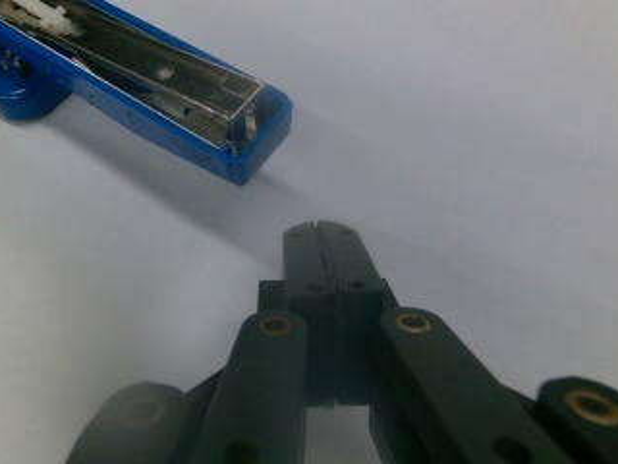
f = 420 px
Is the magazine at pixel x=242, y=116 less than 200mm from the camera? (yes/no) yes
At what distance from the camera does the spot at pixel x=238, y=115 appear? 94mm
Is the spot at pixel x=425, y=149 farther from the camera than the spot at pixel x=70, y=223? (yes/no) yes
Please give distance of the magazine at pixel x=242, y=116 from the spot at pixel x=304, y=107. 53mm
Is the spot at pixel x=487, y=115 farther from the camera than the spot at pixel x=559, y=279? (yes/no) yes
